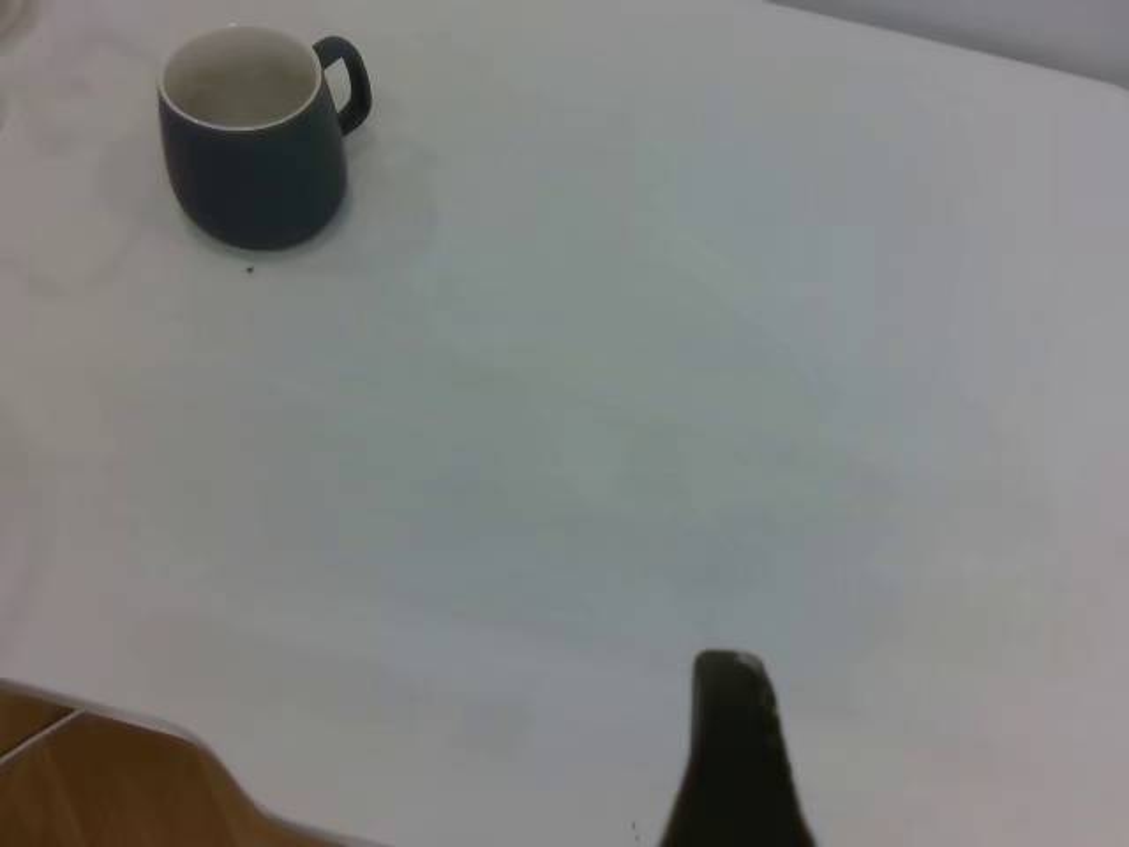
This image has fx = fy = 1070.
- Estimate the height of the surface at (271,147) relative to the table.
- ~71 mm
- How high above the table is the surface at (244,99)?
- ~54 mm
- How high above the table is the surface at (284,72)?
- ~72 mm
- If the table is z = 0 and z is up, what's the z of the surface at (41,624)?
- ~0 mm
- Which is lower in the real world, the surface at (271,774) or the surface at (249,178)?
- The surface at (271,774)
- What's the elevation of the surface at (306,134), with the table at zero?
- ~68 mm
